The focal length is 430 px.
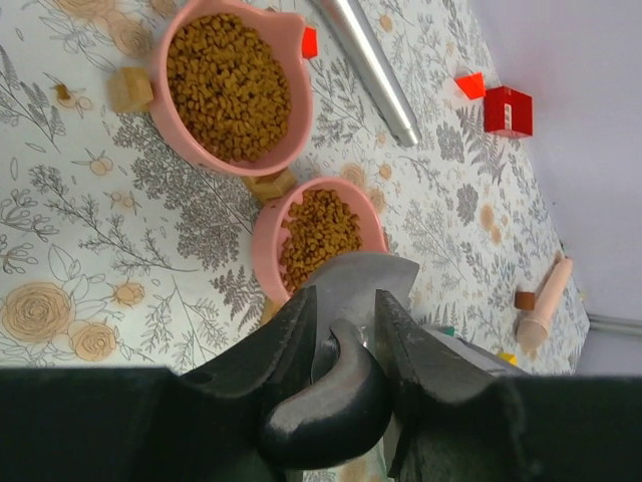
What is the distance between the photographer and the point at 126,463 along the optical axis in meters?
0.033

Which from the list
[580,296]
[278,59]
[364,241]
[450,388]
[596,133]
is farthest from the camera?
[580,296]

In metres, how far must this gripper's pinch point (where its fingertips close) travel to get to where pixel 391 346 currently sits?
0.053

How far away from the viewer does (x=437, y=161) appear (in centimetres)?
57.0

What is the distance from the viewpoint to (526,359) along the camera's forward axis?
748mm

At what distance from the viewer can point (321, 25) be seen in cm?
43.8

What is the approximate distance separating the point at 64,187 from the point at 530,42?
63.8 centimetres

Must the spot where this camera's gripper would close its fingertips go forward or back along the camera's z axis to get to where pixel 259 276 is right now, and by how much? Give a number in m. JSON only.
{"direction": "forward", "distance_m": 0.227}

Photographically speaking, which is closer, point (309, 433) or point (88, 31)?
point (309, 433)

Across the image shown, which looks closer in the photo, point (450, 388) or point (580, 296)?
point (450, 388)

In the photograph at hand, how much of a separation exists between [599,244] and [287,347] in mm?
918

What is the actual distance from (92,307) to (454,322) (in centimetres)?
45.9

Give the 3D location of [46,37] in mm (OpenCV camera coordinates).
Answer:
(-179, -133, 295)

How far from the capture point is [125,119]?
1.066ft

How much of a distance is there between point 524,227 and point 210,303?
586 millimetres

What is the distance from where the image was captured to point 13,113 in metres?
0.284

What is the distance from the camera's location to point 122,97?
292 millimetres

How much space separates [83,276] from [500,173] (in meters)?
0.598

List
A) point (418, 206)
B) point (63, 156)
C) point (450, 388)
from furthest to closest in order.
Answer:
1. point (418, 206)
2. point (63, 156)
3. point (450, 388)

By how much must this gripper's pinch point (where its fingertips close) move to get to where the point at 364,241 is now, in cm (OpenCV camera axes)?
(3.6, -2.0, 28.0)

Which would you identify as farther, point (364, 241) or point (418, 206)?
point (418, 206)

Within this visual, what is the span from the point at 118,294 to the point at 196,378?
278 millimetres

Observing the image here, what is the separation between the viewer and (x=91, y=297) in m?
0.312

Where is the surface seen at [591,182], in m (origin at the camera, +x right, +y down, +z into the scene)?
(0.481, -0.104, 0.731)

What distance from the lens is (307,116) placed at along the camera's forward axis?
0.365m

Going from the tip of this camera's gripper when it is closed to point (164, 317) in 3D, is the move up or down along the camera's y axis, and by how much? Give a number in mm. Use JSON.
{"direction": "down", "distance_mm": 40}

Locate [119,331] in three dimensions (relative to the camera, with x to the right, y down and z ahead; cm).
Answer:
(-14.6, 6.6, 32.3)
